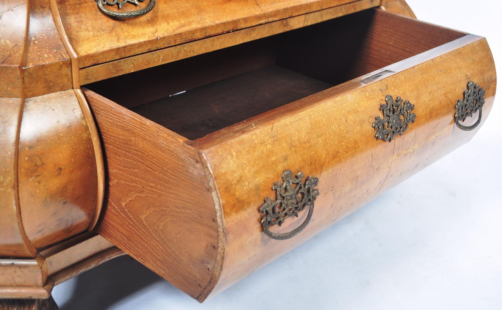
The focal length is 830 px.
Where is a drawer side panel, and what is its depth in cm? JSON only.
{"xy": [157, 197], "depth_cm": 133.5}
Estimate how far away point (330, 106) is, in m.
1.41
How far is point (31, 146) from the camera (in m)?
1.35
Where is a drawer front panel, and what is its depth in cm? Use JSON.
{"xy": [340, 147], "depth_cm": 141.3}
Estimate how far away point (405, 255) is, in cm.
182.3
